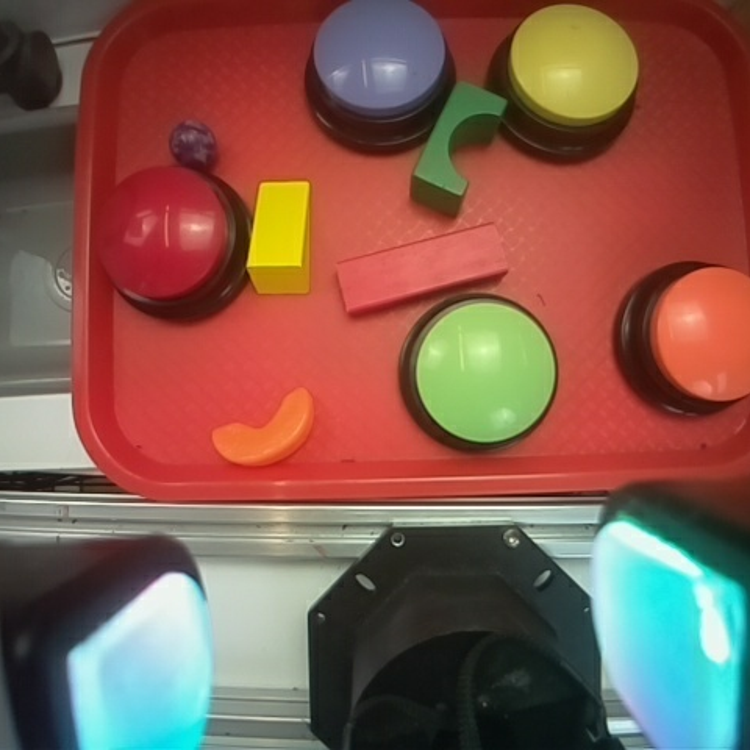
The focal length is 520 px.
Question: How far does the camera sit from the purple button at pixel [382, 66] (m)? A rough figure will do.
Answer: I'd estimate 0.27m.

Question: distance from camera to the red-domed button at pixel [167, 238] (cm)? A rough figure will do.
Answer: It's roughly 27cm from the lens.

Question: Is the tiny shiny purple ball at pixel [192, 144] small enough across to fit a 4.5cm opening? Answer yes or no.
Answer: Yes.

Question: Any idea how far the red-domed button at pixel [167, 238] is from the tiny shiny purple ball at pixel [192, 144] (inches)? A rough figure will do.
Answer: Roughly 2in in a straight line.

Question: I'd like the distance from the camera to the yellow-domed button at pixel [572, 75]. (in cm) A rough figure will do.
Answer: It's 27cm away.

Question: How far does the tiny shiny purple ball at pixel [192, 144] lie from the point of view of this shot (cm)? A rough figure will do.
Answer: Its depth is about 28cm.

